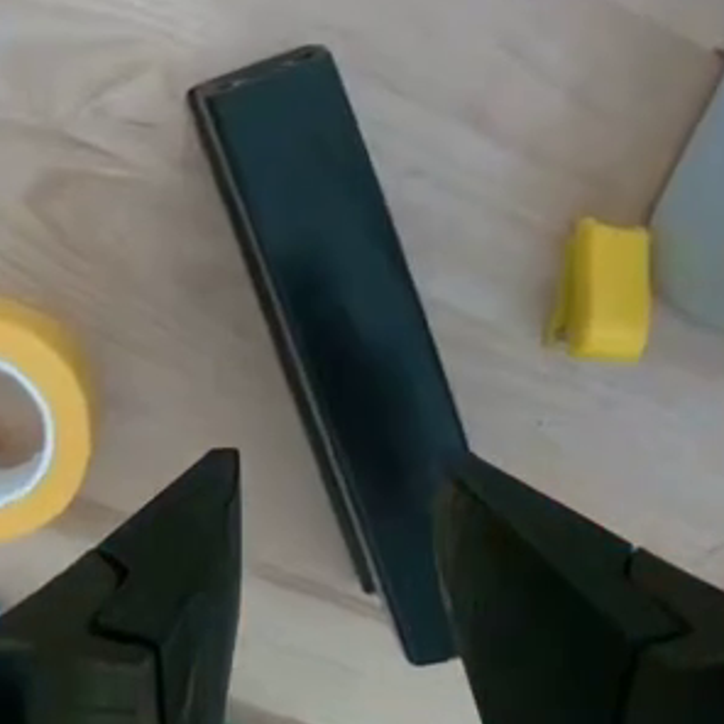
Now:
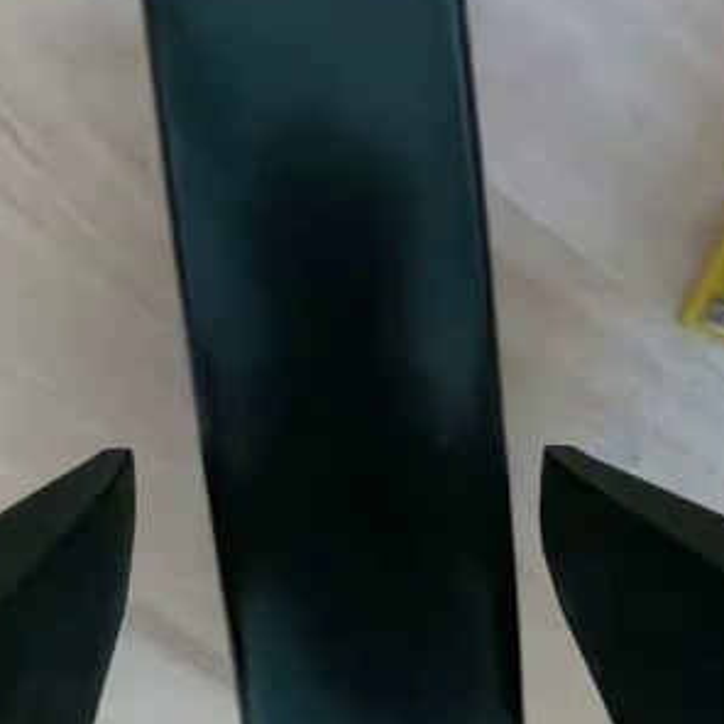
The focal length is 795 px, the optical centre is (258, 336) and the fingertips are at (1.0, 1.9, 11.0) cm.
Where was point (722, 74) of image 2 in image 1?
[534, 215]
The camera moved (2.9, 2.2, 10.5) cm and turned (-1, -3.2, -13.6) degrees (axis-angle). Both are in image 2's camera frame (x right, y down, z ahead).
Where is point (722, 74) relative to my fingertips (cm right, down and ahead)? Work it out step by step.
Same point in image 1: (534, 215)
Lens distortion: small
Without the rotation = (534, 215) rotated by (1, 3.2, 13.6) degrees = (608, 273)
Parallax in y = 273 - 74 = 199 px
Pixels from centre = 273 - 336 = -63 px
Depth = (focal length * move down - pixels from centre * move ahead) / parallax = (795 * 2.2 - (-63) * 10.5) / 199 = (1749 - (-661.5)) / 199 = 2410.5 / 199 = 12.1 cm
Right of the camera = (x - centre x) * depth / focal length = (722 - 258) * 12.1 / 795 = 7.1 cm
Down from the camera = (y - centre y) * depth / focal length = (74 - 336) * 12.1 / 795 = -4.0 cm
Offset = (right, down, depth) - fingertips = (7.1, -4.0, 12.1) - (1.0, 1.9, 11.0) = (6.1, -5.9, 1.1) cm
Between the fingers? no
